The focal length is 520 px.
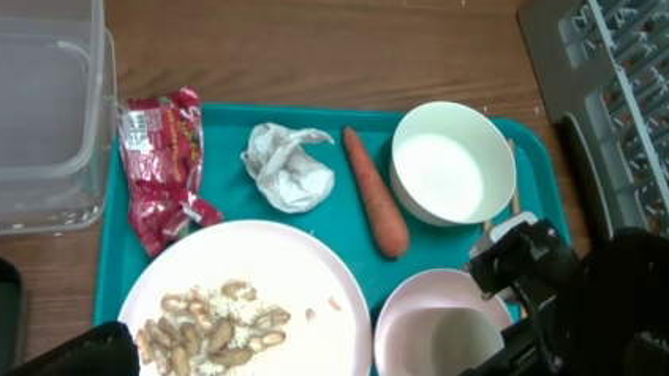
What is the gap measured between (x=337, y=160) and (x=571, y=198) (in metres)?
0.25

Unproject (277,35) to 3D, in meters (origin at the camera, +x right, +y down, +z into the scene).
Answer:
(-0.057, -0.155, 0.521)

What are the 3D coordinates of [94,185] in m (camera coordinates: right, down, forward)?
(-0.170, -0.002, 0.383)

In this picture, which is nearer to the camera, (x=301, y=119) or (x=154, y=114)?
(x=154, y=114)

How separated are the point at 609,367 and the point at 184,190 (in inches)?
13.13

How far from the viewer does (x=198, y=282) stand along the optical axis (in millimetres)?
407

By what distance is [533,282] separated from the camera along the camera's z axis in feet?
0.84

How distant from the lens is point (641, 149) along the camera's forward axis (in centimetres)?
44.6

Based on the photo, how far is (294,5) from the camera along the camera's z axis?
541 millimetres

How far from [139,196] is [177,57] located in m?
0.15

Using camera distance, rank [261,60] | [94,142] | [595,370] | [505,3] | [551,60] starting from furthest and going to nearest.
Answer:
[505,3], [551,60], [261,60], [94,142], [595,370]

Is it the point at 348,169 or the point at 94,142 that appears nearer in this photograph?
the point at 94,142

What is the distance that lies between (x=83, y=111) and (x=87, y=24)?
0.08 meters

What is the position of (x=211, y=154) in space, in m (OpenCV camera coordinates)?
(-0.106, -0.030, 0.457)

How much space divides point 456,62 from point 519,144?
0.12 meters

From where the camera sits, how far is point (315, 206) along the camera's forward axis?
45.0 cm

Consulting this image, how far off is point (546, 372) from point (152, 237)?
0.29 meters

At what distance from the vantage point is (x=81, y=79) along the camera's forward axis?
45.9 centimetres

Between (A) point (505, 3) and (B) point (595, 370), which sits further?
(A) point (505, 3)

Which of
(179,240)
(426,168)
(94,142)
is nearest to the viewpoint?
(94,142)

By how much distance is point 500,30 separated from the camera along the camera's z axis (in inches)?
23.22

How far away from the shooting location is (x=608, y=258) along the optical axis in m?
0.18

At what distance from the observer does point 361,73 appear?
1.724 ft
